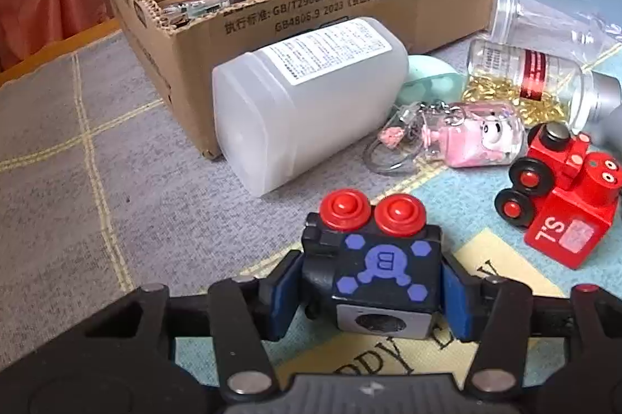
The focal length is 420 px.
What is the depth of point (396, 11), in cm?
24.0
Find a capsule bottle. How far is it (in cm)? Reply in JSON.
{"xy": [531, 83], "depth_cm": 20.9}
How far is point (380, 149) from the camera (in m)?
0.220
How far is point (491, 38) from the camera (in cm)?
30.3
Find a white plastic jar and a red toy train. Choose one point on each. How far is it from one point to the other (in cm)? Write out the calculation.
White plastic jar: at (310, 100), depth ≈ 16.3 cm
Red toy train: at (565, 201), depth ≈ 14.9 cm
Offset across the image ≈ 10.7 cm
Depth offset = 16.3 − 14.9 = 1.4 cm
Total distance = √(offset across the image² + depth offset²) = √(10.7² + 1.4²) = 10.8 cm
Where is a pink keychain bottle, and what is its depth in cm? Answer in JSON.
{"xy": [466, 133], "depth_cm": 19.4}
